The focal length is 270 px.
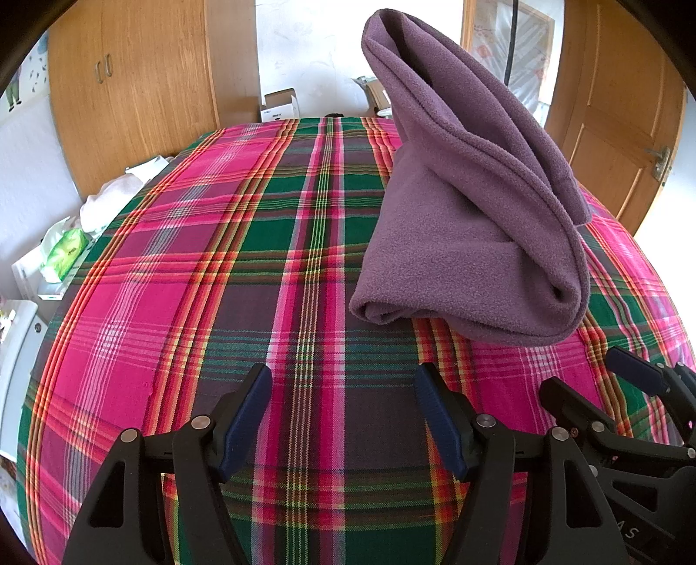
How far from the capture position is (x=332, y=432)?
11.3 cm

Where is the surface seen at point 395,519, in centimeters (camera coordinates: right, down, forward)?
(2.1, 9.6, 8.6)

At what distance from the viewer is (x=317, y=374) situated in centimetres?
13.1

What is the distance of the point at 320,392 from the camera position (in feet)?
0.410

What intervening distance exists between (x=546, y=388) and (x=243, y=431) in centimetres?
14.7

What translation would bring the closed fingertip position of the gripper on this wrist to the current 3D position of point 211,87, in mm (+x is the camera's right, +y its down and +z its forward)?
(-407, -674, 410)

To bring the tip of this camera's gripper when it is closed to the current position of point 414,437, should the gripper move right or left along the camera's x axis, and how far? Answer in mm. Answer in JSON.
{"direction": "right", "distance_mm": 32}

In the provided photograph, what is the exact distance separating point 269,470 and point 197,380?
0.062 metres

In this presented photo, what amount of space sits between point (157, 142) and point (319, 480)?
1039 millimetres

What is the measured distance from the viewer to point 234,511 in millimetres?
85

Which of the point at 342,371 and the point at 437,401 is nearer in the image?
the point at 437,401

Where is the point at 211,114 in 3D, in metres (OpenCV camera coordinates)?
(-0.421, -0.576, 0.611)

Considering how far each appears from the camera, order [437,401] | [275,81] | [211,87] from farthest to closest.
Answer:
1. [275,81]
2. [211,87]
3. [437,401]

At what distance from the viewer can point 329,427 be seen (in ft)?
0.375

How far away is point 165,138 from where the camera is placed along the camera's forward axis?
62.9 cm

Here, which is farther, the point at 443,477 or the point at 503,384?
the point at 503,384

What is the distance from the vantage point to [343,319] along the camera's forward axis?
151mm

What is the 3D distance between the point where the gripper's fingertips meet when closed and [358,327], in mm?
26

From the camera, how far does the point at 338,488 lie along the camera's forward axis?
0.096 metres

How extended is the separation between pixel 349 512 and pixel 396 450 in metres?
0.036

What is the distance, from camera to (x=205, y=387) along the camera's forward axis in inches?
4.84

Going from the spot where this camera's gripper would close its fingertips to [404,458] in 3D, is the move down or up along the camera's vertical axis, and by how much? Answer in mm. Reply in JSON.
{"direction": "down", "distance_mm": 37}

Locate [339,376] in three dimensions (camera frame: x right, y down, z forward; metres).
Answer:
(-0.004, 0.038, 0.130)

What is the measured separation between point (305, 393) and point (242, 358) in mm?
40

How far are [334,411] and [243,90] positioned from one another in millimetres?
967

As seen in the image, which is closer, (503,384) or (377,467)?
(377,467)

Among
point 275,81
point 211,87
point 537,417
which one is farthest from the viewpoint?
point 275,81
